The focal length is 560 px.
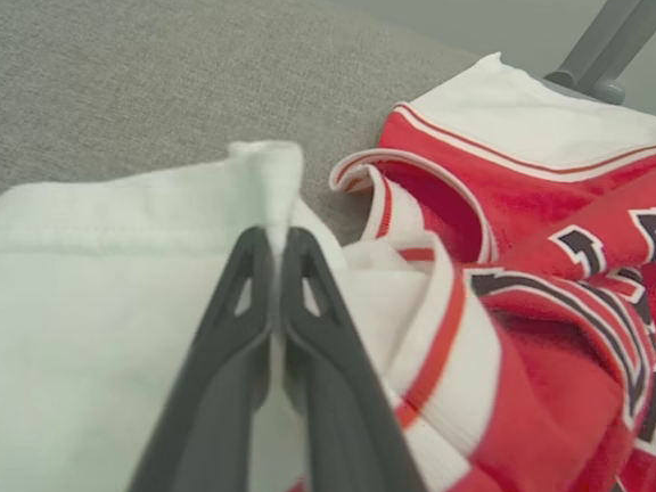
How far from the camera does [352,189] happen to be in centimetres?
21.7

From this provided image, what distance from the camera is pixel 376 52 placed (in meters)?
0.308

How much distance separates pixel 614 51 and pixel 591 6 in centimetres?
7.1

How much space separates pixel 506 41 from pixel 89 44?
539 mm

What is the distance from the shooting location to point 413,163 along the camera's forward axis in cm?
20.9

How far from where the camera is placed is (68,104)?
0.674ft

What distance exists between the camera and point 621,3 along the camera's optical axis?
60.8 cm

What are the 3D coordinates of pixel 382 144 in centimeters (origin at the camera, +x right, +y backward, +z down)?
(2.2, -23.6, -4.3)

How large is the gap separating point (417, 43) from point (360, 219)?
170 millimetres

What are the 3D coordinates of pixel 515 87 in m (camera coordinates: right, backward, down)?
(0.101, -0.311, -0.087)

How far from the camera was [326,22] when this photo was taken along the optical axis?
12.50 inches

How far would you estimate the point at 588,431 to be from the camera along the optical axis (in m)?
0.125

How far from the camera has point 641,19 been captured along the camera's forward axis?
2.039ft

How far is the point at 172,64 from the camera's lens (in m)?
0.240

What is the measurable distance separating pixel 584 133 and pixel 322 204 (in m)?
0.150

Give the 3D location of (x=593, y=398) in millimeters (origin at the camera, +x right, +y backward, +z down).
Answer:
(56, -127, 32)
